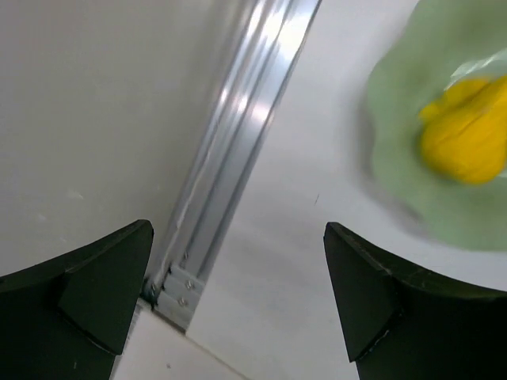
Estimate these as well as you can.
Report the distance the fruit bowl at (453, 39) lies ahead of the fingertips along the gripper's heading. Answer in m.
0.188 m.
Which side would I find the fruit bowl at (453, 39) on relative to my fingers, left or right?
Right.
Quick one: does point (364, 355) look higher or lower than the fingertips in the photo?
Lower.
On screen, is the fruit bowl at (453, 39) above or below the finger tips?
Above.
